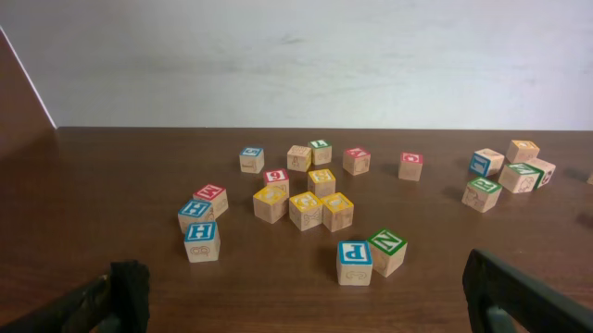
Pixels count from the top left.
foreground pick, the point at column 388, row 126 vs the point at column 202, row 285 = point at column 202, row 285
the point at column 22, row 102 depth from viewpoint (centimetres) = 58.9
camera-to-point at column 274, row 105 distance (centimetres) = 60.8
extra depth of the point at column 280, row 117 over the point at column 204, row 218 (centimetres) = 27.2
distance camera to the point at column 544, row 216 (centimetres) = 37.4
